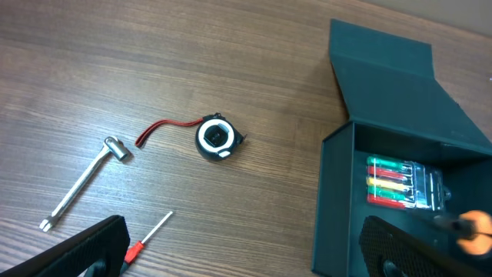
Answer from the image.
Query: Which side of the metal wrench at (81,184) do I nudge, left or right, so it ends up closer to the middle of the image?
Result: left
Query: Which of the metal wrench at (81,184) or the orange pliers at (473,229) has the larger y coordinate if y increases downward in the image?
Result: the orange pliers
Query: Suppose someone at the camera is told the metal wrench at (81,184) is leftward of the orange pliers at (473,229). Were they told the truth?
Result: yes
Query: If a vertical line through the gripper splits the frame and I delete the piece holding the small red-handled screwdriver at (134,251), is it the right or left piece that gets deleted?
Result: left
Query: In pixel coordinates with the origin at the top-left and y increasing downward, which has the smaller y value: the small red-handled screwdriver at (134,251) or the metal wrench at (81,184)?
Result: the metal wrench
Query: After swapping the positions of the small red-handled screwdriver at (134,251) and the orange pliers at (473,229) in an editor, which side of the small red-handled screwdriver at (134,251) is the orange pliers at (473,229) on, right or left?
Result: left
